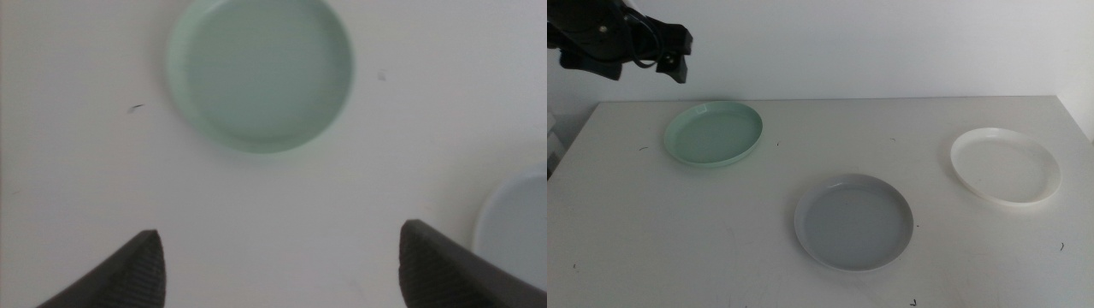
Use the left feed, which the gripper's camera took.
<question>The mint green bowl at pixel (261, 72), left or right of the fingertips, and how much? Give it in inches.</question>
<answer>Left 0.6 inches</answer>
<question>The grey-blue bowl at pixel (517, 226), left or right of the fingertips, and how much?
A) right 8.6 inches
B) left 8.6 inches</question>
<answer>A) right 8.6 inches</answer>
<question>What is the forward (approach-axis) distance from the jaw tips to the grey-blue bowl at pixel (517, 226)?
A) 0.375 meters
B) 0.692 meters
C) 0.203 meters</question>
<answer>C) 0.203 meters</answer>
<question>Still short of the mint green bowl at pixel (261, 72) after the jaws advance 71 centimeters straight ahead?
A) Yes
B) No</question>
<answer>B) No</answer>
